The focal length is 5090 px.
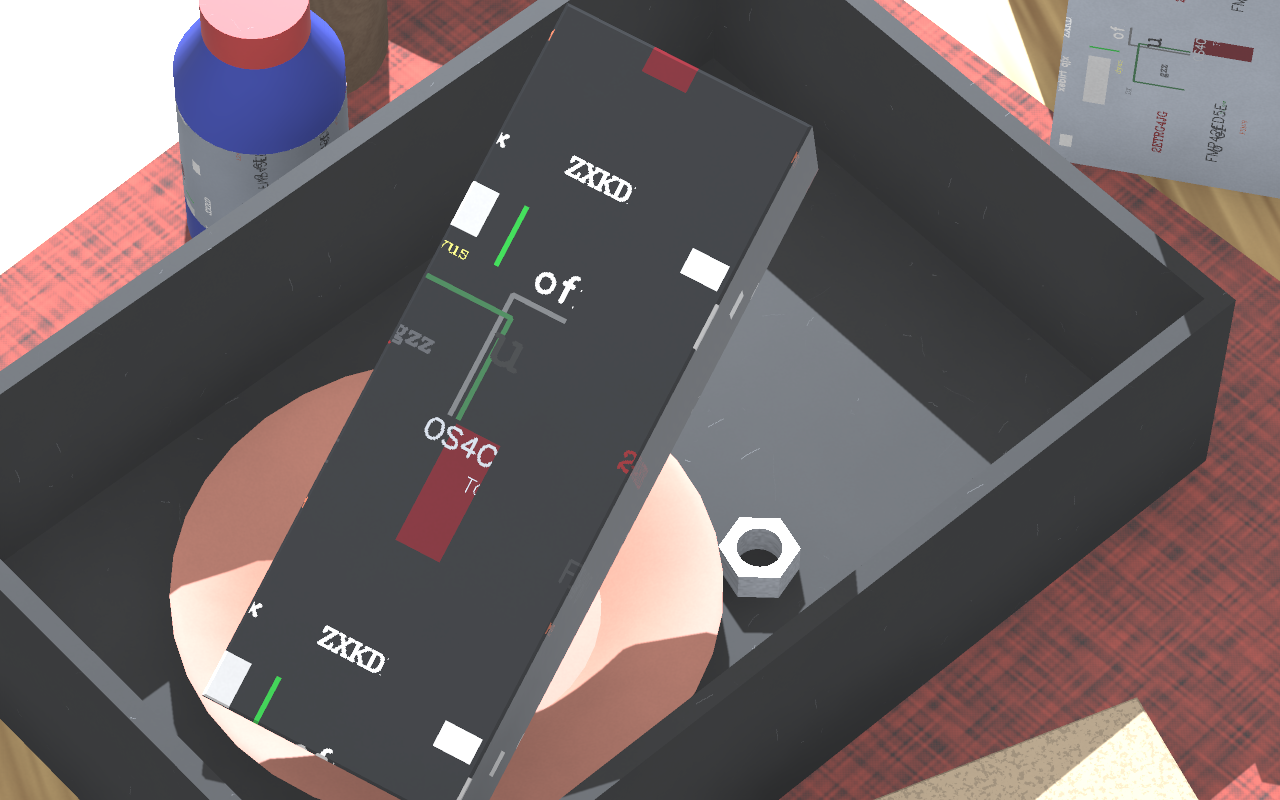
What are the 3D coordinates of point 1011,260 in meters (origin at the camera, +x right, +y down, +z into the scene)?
(0.103, -0.039, 1.417)

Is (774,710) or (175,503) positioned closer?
(774,710)

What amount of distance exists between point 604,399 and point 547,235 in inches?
1.72

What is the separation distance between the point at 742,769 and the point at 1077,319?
178 millimetres

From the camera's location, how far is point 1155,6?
1405 millimetres

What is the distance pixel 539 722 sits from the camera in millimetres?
1347

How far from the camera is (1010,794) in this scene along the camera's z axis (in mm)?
1321

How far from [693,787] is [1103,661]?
136 millimetres

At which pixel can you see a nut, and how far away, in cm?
(763,539), 138.3 cm

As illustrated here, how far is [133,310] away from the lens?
1345 mm

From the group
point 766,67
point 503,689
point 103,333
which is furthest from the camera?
point 766,67

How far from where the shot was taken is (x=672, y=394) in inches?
49.65

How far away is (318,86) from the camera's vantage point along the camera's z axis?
1389mm

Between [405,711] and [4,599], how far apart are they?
11.3cm

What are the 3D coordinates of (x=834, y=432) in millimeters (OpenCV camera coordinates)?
(54, 9, 1410)

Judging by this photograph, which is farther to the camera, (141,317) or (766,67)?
(766,67)

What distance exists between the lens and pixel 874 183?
1.453 meters

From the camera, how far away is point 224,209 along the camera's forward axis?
4.651 feet
